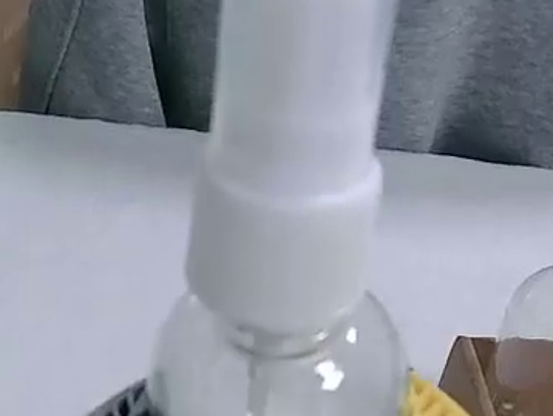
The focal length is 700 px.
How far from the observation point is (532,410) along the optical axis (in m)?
0.24

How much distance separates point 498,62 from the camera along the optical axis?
0.44 m

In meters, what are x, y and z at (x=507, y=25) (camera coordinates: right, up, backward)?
(0.135, 0.106, -0.420)

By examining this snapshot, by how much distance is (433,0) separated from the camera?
40.4 centimetres

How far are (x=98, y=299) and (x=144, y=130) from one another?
0.17 m

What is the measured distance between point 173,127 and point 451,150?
0.629ft

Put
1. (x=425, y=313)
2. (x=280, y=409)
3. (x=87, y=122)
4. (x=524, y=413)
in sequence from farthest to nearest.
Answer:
(x=87, y=122), (x=425, y=313), (x=524, y=413), (x=280, y=409)

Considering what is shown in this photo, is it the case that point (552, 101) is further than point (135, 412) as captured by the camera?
Yes

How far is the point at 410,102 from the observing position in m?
0.44

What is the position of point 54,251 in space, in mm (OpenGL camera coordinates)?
(-115, -22, -356)

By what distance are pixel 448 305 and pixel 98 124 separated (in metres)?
0.26

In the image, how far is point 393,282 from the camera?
36.7 cm

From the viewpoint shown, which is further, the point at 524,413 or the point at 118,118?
the point at 118,118

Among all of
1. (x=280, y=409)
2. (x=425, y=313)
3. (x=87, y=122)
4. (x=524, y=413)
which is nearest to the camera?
(x=280, y=409)

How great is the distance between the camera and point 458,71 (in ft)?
1.44

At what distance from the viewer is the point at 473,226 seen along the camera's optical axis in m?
0.42

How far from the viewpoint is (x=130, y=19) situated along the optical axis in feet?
1.45

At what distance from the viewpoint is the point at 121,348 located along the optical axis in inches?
12.12

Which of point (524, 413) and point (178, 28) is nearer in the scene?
point (524, 413)

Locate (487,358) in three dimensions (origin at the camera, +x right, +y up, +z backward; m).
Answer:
(0.077, -0.055, -0.256)

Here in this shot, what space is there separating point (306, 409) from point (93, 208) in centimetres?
29.7

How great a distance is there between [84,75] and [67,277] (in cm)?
17.2

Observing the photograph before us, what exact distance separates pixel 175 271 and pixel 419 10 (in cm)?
20.3
